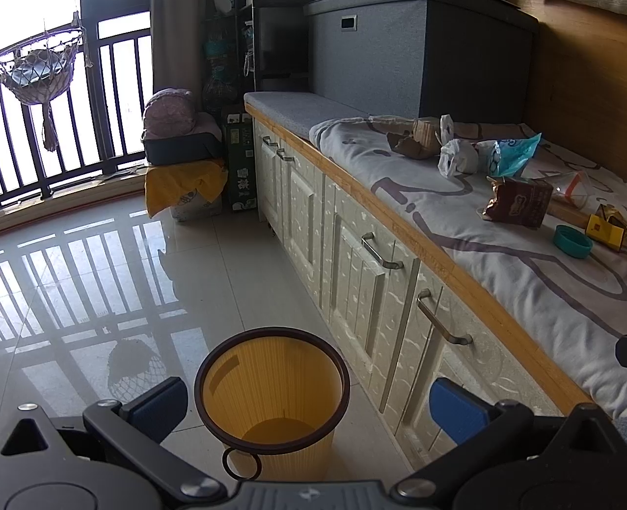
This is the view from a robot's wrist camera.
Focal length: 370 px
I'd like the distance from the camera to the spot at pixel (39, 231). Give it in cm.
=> Looks like 158 cm.
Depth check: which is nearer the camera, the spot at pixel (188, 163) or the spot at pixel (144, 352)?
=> the spot at pixel (144, 352)
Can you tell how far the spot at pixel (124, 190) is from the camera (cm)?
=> Around 185 cm.
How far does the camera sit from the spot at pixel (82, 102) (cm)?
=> 159 cm or so.
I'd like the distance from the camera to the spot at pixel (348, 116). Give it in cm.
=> 87 cm.
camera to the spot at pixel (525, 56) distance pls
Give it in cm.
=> 72 cm.
